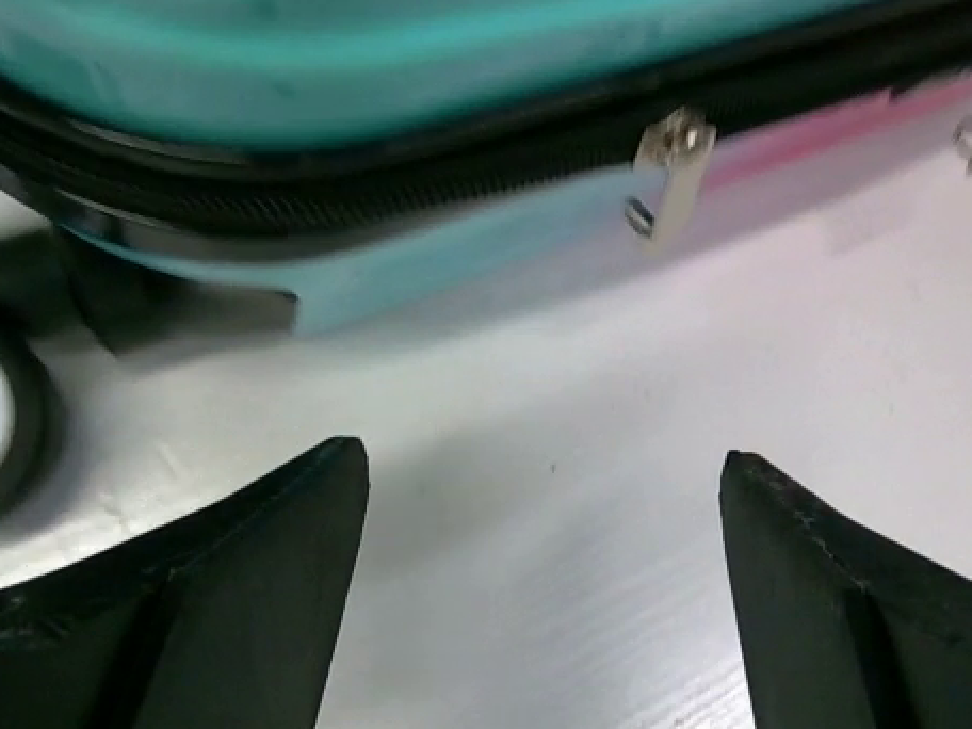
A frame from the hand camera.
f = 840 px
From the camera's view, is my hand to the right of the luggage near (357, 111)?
Yes.
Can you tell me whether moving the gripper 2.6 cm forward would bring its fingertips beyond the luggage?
Yes.
